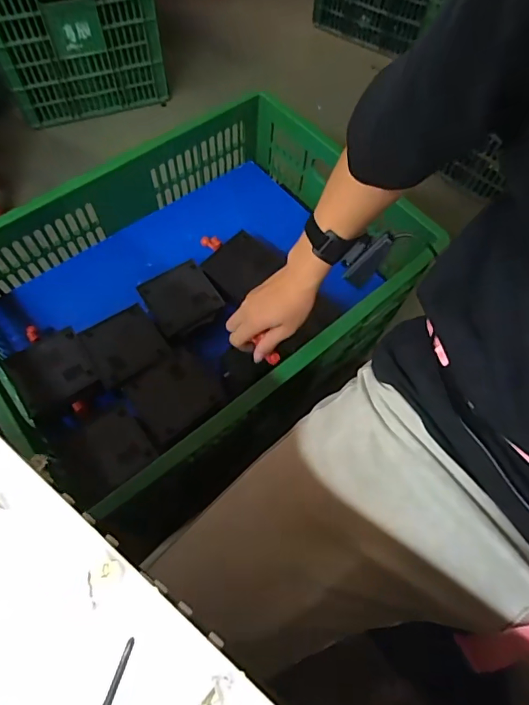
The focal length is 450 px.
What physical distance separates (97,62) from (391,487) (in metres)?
1.361

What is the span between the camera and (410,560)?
1.271 feet

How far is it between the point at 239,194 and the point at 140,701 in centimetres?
83.5

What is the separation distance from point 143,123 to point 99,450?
44.95 inches

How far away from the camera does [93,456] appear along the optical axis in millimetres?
585

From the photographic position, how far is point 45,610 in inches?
8.00

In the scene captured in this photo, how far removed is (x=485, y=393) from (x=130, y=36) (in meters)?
1.322

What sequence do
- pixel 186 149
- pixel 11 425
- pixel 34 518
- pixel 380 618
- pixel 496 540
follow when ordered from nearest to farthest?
pixel 34 518
pixel 496 540
pixel 380 618
pixel 11 425
pixel 186 149

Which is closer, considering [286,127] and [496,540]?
[496,540]

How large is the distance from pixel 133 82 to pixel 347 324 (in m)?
1.138

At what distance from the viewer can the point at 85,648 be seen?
0.200 metres

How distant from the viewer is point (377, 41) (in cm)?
147.6

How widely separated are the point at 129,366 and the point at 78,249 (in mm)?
282

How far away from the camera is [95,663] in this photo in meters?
0.197

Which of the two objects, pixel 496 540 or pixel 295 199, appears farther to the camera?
pixel 295 199

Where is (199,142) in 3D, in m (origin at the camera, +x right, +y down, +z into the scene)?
(-0.119, -0.385, 0.786)

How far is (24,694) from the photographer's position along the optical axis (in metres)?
0.191

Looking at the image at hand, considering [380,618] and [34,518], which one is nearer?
[34,518]

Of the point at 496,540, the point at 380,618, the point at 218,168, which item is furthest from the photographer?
the point at 218,168

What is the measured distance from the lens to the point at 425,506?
1.258 feet

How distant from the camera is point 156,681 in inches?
7.77

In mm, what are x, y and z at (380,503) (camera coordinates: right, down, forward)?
(95, 123, 389)

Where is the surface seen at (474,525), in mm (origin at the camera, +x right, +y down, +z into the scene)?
(162, 132, 366)
